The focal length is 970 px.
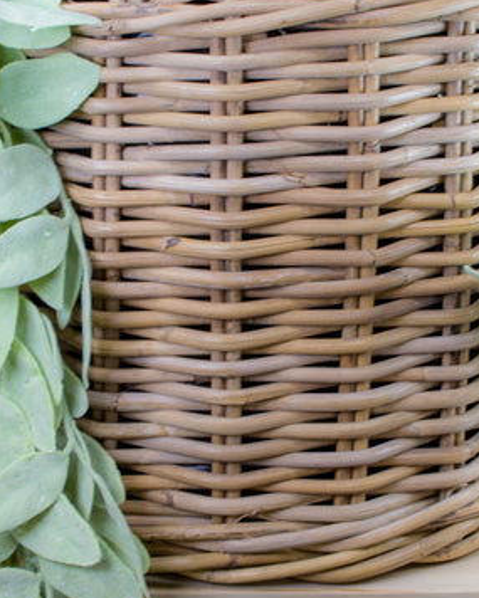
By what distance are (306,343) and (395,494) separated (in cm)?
10

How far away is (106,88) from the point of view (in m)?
0.45

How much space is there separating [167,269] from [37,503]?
0.40 feet

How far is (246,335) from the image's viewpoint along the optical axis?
46cm

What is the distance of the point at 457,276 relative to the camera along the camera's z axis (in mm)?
474

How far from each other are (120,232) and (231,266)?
0.06 metres

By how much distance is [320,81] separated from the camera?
1.42 feet

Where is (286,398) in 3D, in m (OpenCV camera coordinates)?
(0.02, 0.05, 0.47)

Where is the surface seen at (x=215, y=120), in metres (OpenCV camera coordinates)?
(-0.01, -0.08, 0.43)

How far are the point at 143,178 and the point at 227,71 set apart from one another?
0.21ft

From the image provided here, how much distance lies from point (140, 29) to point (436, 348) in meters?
0.21

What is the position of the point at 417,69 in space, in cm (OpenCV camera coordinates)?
(8, -11, 44)

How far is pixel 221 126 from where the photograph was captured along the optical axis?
1.42ft

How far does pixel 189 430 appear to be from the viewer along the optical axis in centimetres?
48

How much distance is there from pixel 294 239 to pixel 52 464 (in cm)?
15

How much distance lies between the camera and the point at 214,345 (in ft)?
1.52

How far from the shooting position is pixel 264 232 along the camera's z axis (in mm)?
458

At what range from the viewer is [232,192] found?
441 mm
